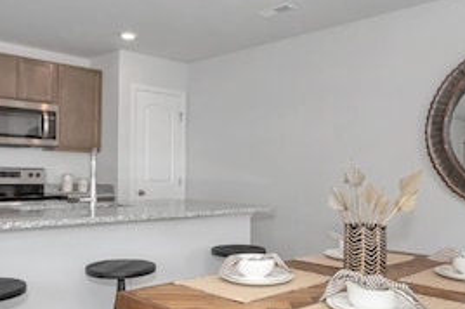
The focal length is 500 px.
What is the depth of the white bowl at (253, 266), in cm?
177.2
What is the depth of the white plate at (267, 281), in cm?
177.6
